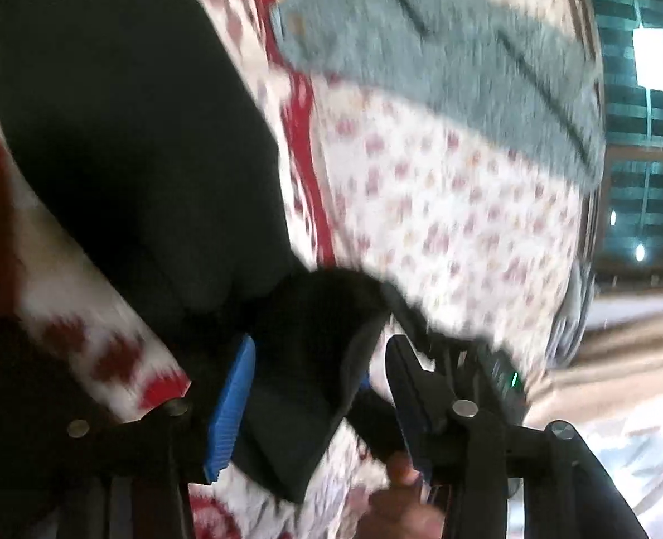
- distance camera to the surface at 218,410 (cm): 7.8
- the surface at 184,412 camera distance (cm): 7.5
- camera range to the surface at 422,197 (cm): 55.1
- depth reading for the surface at 141,182 (cm): 12.6
- 3D dist the surface at 218,410 to the surface at 184,412 (cm): 0.9
- the surface at 423,174 depth from viewpoint (cm): 53.2
- point-to-point distance the surface at 423,174–the surface at 141,52 (cm): 48.3
